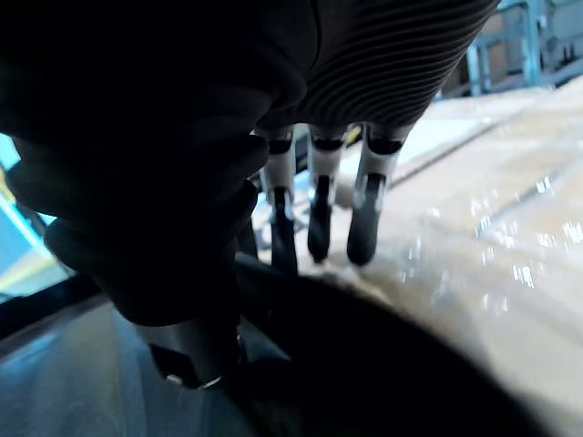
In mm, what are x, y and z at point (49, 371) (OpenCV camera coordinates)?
(-137, 82, 158)

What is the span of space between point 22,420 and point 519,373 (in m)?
0.216

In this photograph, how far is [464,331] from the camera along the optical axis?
0.097 metres

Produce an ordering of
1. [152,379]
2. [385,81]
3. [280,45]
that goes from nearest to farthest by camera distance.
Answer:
[280,45] < [385,81] < [152,379]

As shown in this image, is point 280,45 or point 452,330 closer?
point 280,45

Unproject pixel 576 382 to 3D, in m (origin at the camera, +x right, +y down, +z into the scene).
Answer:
(0.078, 0.041, 0.072)

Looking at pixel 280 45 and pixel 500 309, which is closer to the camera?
pixel 280 45

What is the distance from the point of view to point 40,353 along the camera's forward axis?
17.9cm

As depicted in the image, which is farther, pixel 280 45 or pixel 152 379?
pixel 152 379

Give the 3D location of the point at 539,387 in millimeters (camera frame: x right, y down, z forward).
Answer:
(70, 43, 75)

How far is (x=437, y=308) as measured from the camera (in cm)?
10.7

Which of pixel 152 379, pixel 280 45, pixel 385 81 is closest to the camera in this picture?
pixel 280 45

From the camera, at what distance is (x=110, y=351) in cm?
15.2

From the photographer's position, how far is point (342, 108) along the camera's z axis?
0.282 ft

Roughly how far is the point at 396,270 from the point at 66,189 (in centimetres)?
12.6

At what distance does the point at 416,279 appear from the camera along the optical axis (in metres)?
0.122

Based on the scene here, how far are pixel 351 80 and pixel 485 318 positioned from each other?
0.300 ft

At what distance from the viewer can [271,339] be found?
4.47 inches

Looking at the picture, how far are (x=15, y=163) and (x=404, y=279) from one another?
13.2 centimetres

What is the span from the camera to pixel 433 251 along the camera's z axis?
133 mm

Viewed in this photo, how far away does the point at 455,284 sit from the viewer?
11.3cm
